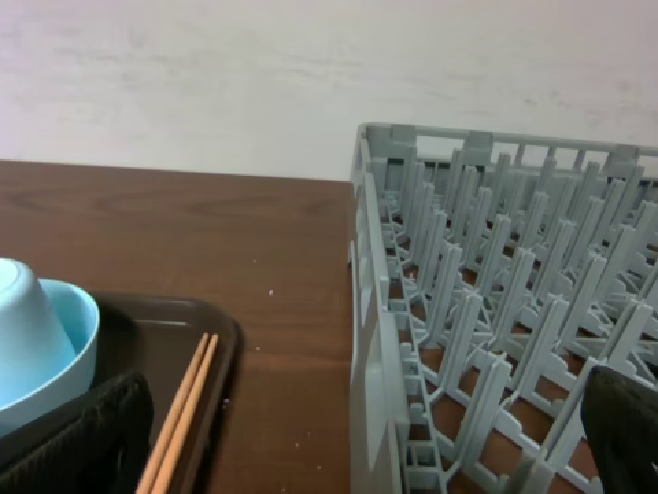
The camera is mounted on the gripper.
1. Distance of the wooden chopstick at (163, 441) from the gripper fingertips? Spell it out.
twenty-one centimetres
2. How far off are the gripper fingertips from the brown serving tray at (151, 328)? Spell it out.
twenty-nine centimetres
